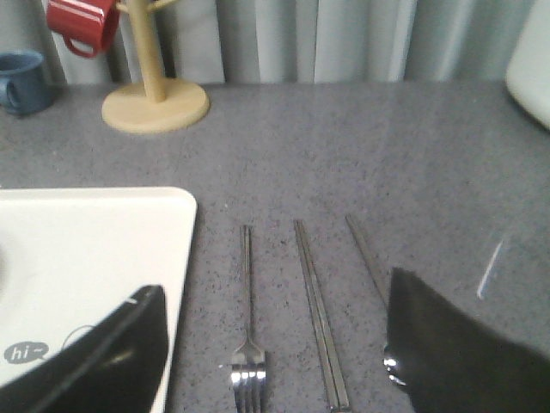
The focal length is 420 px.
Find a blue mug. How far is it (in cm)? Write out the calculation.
Pixel: (26, 94)
Edges: (26, 50), (26, 114)
Apparent span = 114 - 50 = 64 px
Actual span ≈ 8.9 cm
Distance from the camera = focal length × actual span / apparent span = 420 × 8.9 / 64 = 58.4 cm
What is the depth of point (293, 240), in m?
0.410
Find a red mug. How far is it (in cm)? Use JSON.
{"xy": [88, 21], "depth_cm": 50.1}
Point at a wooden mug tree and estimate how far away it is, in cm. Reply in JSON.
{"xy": [161, 103], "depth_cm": 59.6}
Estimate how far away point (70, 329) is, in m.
0.334
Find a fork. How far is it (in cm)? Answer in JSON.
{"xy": [249, 357], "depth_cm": 30.4}
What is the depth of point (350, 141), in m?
0.544
